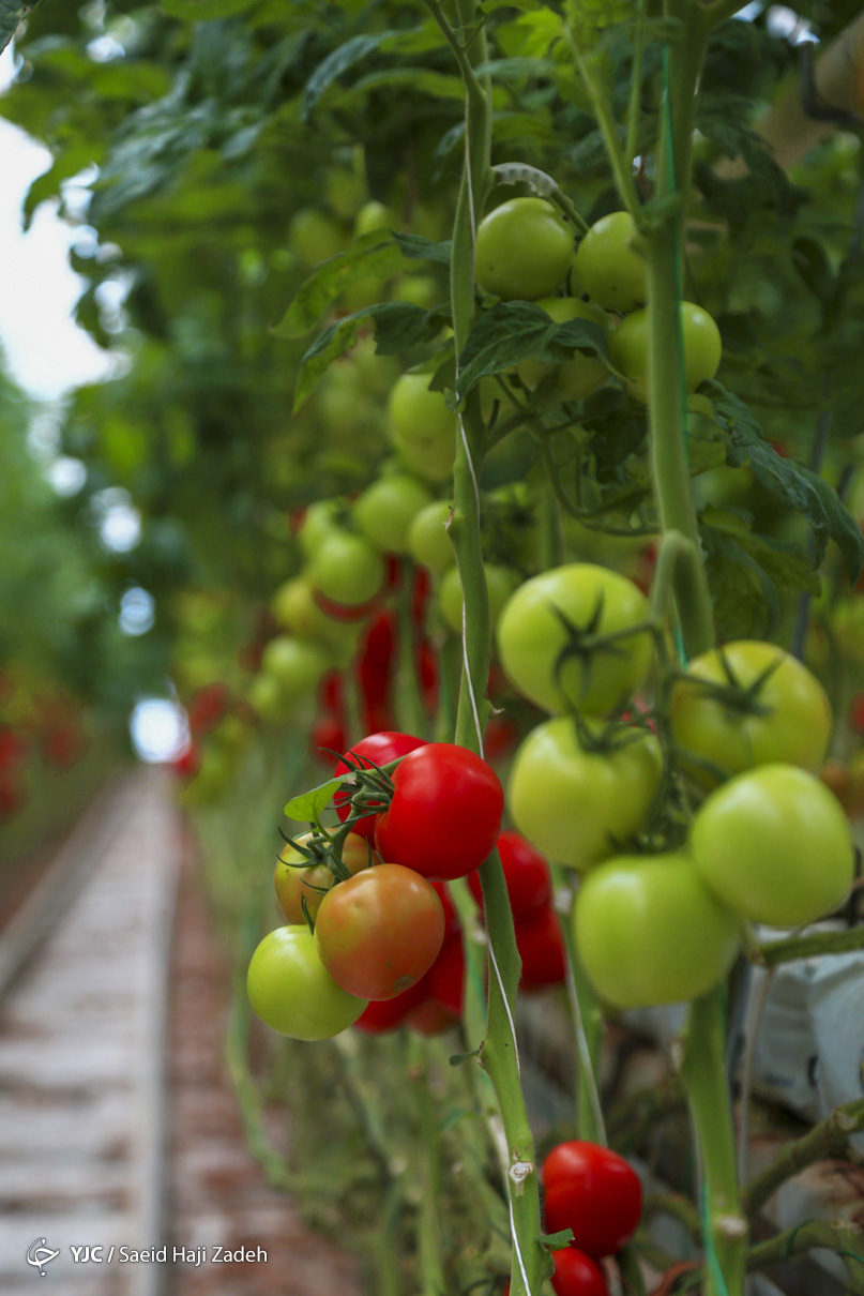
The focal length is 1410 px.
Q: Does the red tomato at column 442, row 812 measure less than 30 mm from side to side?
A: no
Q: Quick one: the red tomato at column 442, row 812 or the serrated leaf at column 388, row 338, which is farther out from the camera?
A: the serrated leaf
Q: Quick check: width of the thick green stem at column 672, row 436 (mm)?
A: around 15 mm
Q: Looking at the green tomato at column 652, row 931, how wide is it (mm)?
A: around 70 mm
